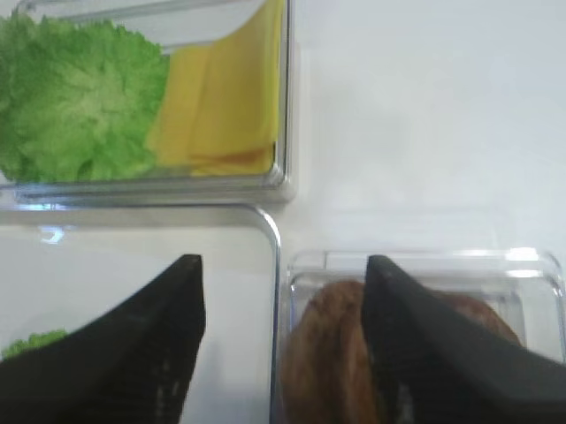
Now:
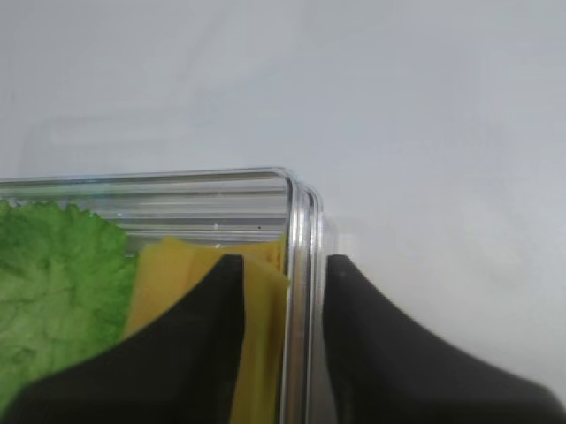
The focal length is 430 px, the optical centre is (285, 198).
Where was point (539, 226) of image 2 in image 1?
[421, 28]
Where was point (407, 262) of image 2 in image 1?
[346, 58]
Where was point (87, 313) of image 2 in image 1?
[135, 93]
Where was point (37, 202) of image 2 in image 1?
[96, 23]
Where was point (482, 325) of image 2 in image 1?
[389, 86]
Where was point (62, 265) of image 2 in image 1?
[114, 66]
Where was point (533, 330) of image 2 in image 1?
[417, 84]
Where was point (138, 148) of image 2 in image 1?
[157, 9]
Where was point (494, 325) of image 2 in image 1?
[395, 84]
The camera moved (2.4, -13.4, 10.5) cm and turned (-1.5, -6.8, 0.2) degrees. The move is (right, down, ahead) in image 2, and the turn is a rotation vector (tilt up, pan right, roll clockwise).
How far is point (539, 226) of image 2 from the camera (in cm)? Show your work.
Same point in image 1: (421, 28)
Lens distortion: small
Without the rotation = (421, 28) rotated by (1.5, 6.8, -0.2) degrees = (481, 6)
Parallax in y = 6 − 226 = -220 px
Pixels from centre = 6 − 198 = -192 px
Depth = (focal length × move down − pixels from centre × move ahead) ÷ parallax = (430 × (-13.4) − (-192) × 10.5) ÷ (-220) = (-5762 − (-2016)) ÷ (-220) = -3746 ÷ (-220) = 17.0 cm
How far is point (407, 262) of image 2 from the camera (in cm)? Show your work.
Same point in image 1: (346, 58)
Lens distortion: small
Without the rotation = (346, 58) rotated by (1.5, 6.8, -0.2) degrees = (399, 42)
Parallax in y = 42 − 262 = -220 px
Pixels from centre = 42 − 198 = -156 px
Depth = (focal length × move down − pixels from centre × move ahead) ÷ parallax = (430 × (-13.4) − (-156) × 10.5) ÷ (-220) = (-5762 − (-1638)) ÷ (-220) = -4124 ÷ (-220) = 18.7 cm
